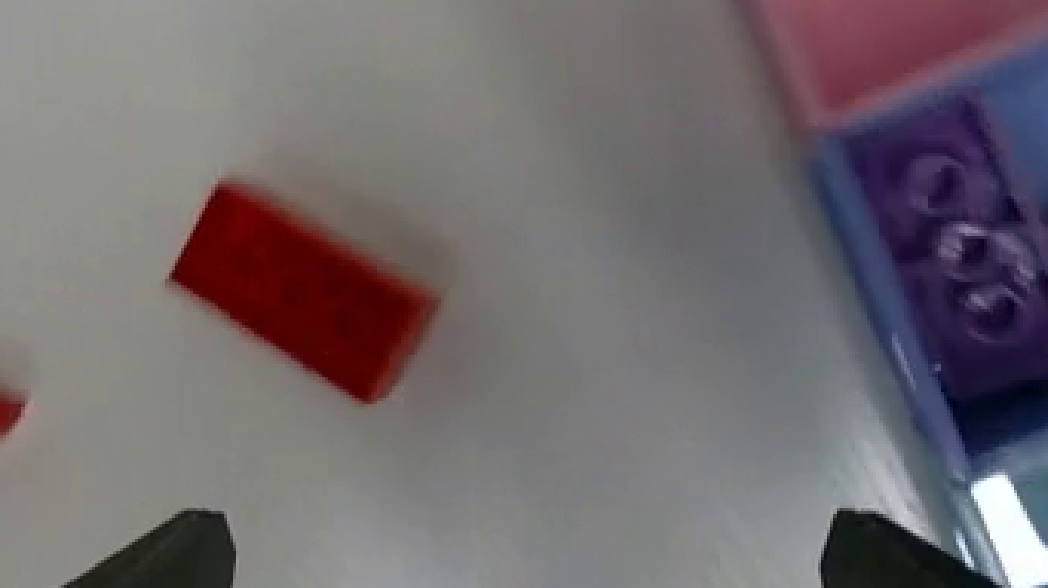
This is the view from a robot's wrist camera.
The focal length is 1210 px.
Q1. For grasp planning: is the width of the red lego near <255, 261> more than 0.6 inches?
A. Yes
B. No
A1. A

Q2. Should the red lego near <255, 261> be moved right or left so that it lands in the horizontal middle of the photo?
A. right
B. left
A2. A

